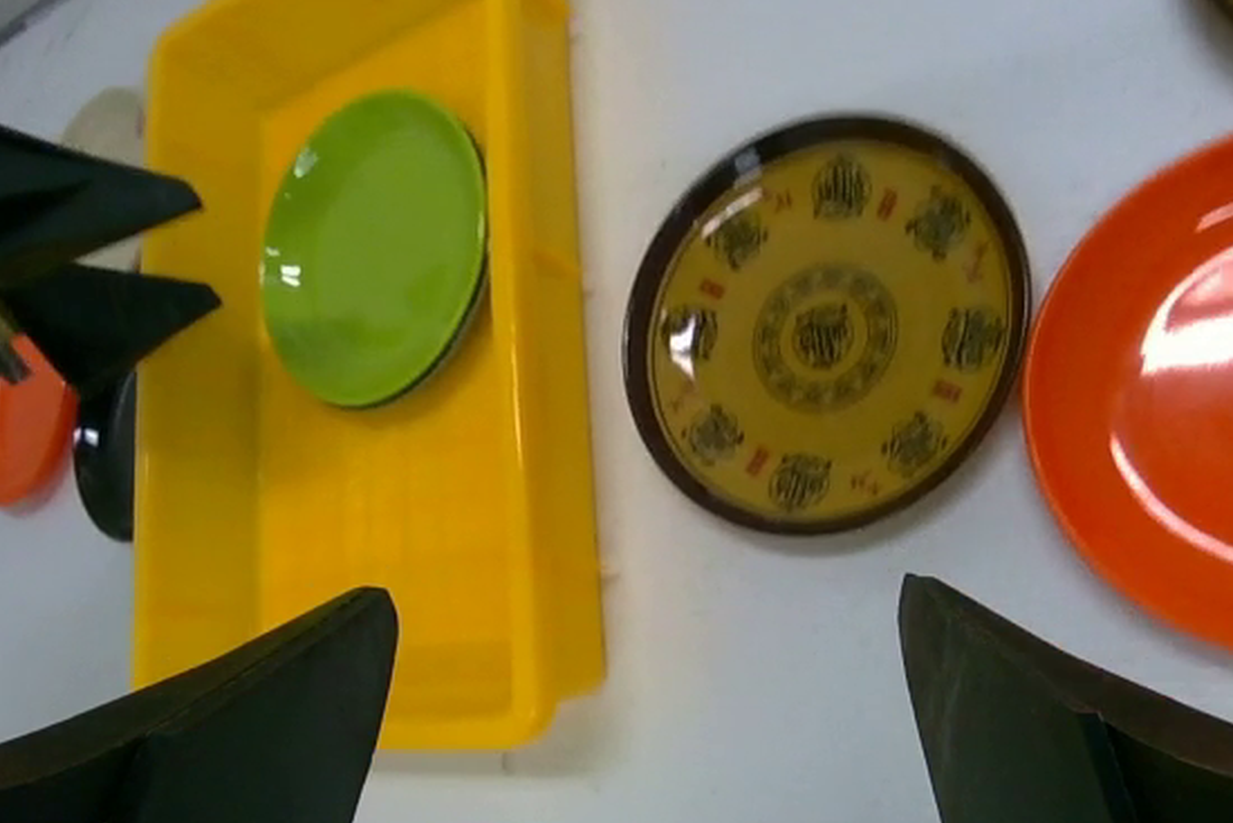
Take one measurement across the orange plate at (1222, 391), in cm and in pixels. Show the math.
True span ~ 14.0 cm
Edges: (1204, 146), (1204, 640)
Span in the image = 640 - 146 = 494 px
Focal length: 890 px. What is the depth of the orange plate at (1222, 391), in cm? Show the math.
Depth = focal length * true span / span in the image = 890 * 14.0 / 494 = 25.2 cm
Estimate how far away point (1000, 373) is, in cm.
28.2
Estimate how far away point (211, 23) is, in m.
0.451
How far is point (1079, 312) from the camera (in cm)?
26.6
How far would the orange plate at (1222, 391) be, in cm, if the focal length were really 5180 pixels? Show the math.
Depth = focal length * true span / span in the image = 5180 * 14.0 / 494 = 146.8 cm
